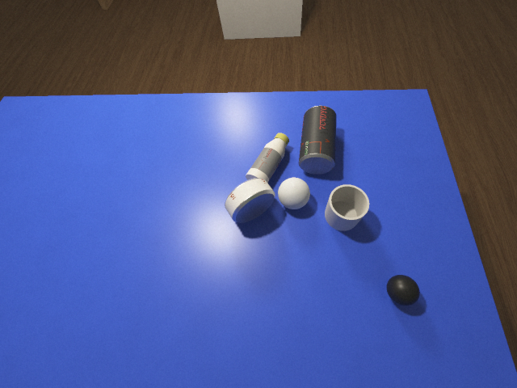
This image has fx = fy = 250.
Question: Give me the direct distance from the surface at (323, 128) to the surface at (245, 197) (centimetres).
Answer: 20

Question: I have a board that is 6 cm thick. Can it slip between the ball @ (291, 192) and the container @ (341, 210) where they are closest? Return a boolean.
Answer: False

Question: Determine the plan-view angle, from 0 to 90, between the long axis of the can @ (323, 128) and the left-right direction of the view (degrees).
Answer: 81

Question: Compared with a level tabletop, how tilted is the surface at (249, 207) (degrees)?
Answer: 89

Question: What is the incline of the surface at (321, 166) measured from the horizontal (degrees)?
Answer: 90

